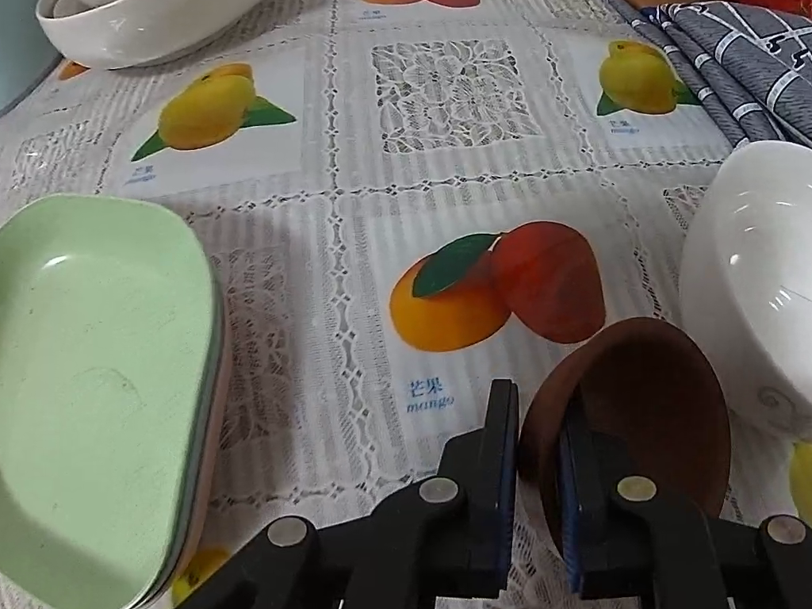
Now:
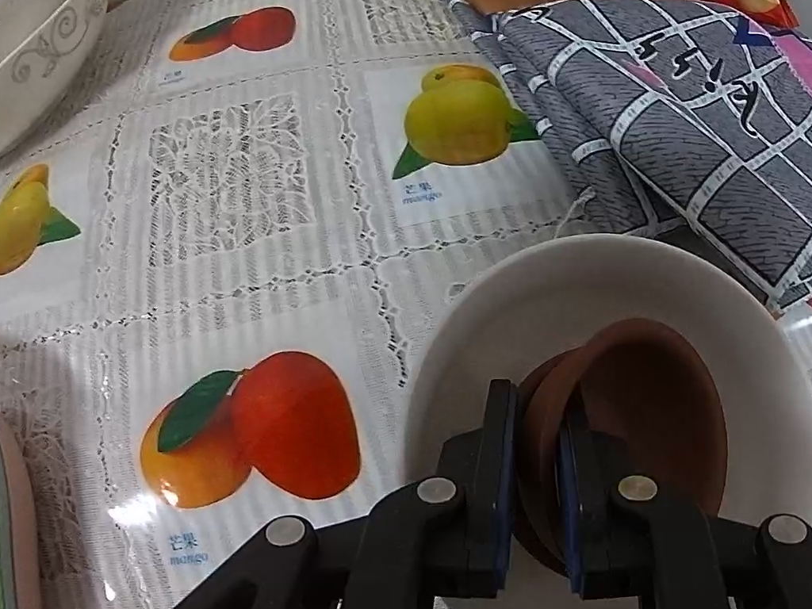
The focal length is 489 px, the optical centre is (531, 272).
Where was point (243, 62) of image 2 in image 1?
[441, 12]
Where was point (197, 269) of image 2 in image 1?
[436, 158]
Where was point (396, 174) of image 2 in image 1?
[599, 112]
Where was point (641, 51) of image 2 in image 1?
[771, 47]
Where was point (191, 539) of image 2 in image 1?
[436, 384]
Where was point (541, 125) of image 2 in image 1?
[702, 93]
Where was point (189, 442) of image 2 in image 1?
[447, 289]
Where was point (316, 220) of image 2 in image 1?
[544, 134]
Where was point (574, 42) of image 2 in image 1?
[733, 31]
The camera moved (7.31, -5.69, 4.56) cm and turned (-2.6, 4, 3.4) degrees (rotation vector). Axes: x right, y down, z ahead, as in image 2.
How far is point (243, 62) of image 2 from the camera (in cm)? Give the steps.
Same point in image 1: (441, 12)
Lens distortion: too large to triangulate
Depth ~ 21.9 cm
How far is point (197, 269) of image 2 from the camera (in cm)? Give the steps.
Same point in image 1: (436, 158)
Lens distortion: too large to triangulate
Depth ~ 16.1 cm
